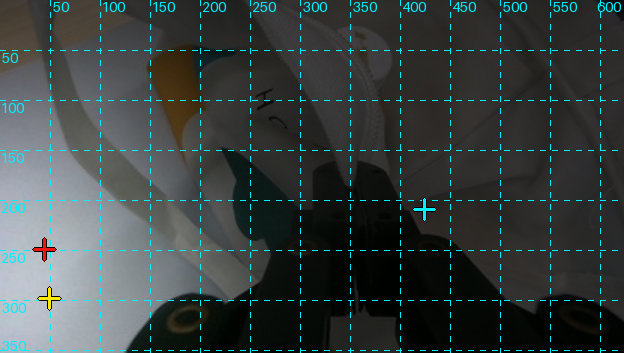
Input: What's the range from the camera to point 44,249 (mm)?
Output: Roughly 242 millimetres
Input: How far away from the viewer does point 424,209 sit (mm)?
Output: Roughly 261 millimetres
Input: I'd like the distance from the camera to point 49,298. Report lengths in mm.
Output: Roughly 233 millimetres
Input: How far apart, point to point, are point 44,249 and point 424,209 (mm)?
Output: Roughly 268 millimetres
